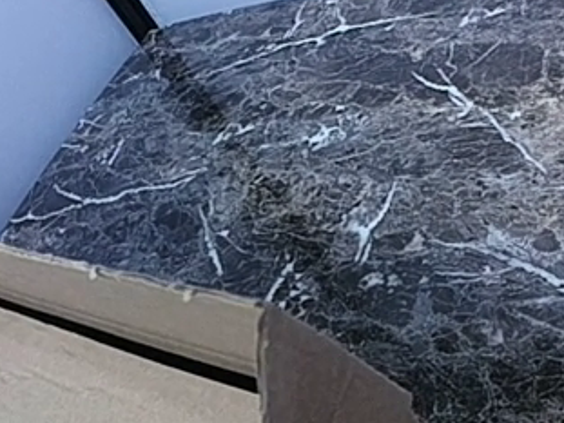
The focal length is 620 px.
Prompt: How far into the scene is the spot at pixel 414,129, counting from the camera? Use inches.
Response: 18.2 in or so.

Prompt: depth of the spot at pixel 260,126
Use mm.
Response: Roughly 563 mm from the viewpoint.

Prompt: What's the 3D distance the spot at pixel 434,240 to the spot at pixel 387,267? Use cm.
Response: Close to 3.5 cm.

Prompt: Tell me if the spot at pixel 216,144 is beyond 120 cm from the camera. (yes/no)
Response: No.

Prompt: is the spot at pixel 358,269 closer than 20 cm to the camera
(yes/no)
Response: No.

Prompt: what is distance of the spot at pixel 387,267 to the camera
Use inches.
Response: Roughly 15.3 in.

